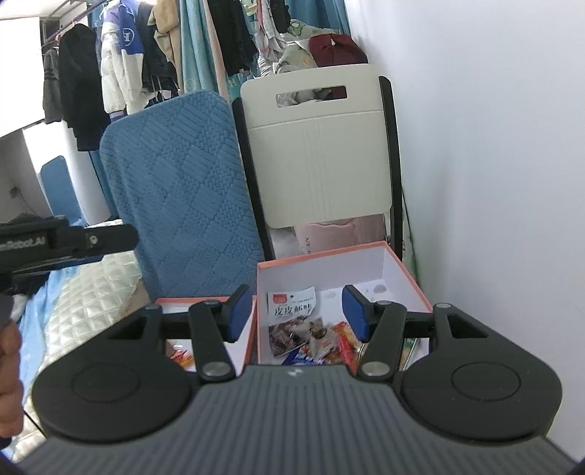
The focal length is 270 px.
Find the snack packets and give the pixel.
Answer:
[321,339]

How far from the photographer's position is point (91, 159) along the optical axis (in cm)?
168.6

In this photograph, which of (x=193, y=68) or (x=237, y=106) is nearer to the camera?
(x=237, y=106)

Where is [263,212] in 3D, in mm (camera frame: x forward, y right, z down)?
(575, -78, -44)

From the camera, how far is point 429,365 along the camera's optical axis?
0.05 meters

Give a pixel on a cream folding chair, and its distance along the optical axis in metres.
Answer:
(321, 156), 0.545 metres

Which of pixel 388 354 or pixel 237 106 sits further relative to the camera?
pixel 237 106

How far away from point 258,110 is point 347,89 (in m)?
0.19

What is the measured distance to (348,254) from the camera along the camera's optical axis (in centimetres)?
56.7

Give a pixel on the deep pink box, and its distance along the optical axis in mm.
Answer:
(410, 288), 458 mm

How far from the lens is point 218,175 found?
500 mm

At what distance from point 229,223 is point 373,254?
12.43 inches

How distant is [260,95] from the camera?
1.612ft

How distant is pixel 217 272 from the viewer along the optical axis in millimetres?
596

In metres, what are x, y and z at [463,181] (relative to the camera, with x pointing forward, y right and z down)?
(0.555, 0.396, -0.124)

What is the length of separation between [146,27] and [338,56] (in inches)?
38.01

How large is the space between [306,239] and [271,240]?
0.60 meters

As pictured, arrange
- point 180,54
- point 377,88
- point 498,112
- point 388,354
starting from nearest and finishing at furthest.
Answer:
point 388,354
point 498,112
point 377,88
point 180,54

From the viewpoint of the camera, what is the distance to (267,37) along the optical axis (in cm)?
97.9

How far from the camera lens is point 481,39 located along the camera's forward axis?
1.113 feet
